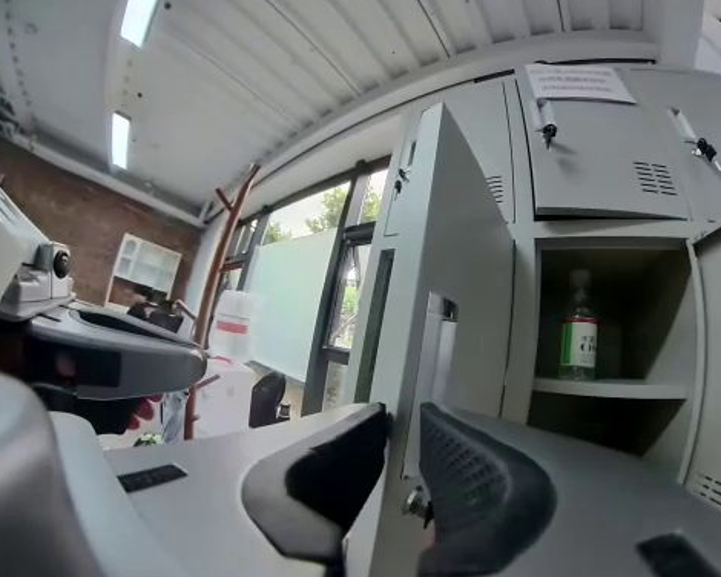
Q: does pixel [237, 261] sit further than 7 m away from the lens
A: no
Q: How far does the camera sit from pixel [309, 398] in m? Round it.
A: 1.6 m
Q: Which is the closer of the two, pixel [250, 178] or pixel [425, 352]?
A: pixel [425, 352]
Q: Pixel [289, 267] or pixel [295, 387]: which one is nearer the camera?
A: pixel [295, 387]
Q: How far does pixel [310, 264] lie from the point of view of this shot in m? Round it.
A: 2.1 m
